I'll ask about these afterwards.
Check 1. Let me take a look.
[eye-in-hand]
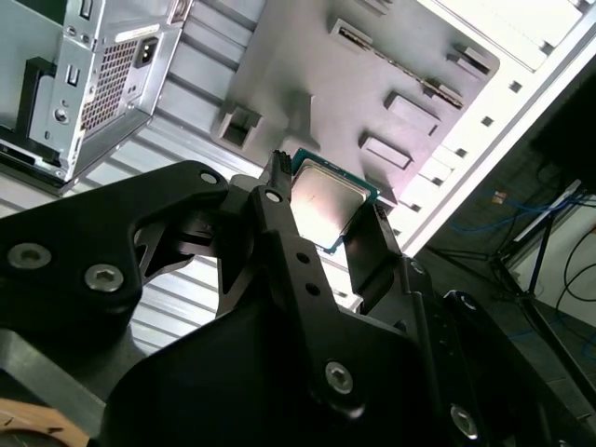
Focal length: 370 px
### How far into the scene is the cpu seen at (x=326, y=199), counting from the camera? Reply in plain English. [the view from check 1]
The cpu seen at (x=326, y=199) has a depth from the camera of 146 millimeters.

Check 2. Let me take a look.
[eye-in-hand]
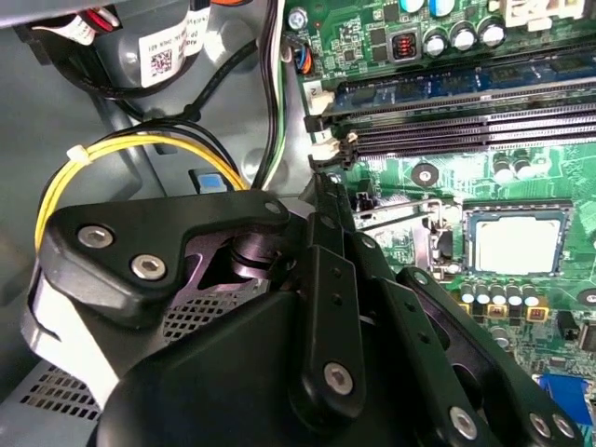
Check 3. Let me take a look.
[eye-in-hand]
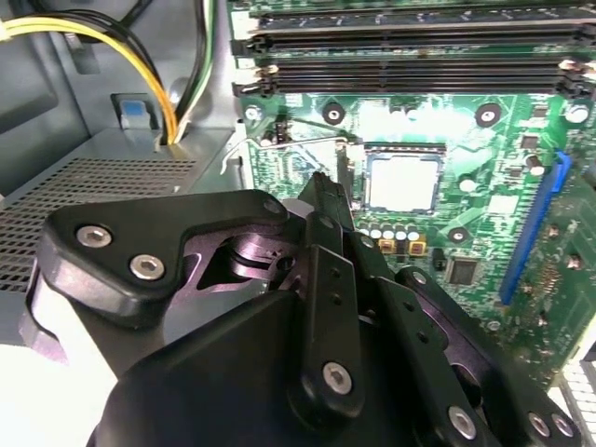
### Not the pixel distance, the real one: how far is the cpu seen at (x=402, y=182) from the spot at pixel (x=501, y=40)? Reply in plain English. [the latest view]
Between the cpu seen at (x=402, y=182) and the spot at pixel (x=501, y=40), the distance is 78 millimeters.

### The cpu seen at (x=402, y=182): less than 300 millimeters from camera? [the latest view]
yes

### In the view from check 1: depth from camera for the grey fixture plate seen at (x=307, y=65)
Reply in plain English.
Seen from the camera, the grey fixture plate seen at (x=307, y=65) lies at a depth of 350 millimeters.

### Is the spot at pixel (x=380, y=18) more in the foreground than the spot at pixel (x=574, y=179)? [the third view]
yes

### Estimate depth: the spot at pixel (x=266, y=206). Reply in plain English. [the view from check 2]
The camera depth at the spot at pixel (x=266, y=206) is 113 millimeters.

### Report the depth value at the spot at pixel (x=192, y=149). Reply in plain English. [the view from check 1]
Looking through the camera, the spot at pixel (x=192, y=149) is about 406 millimeters away.

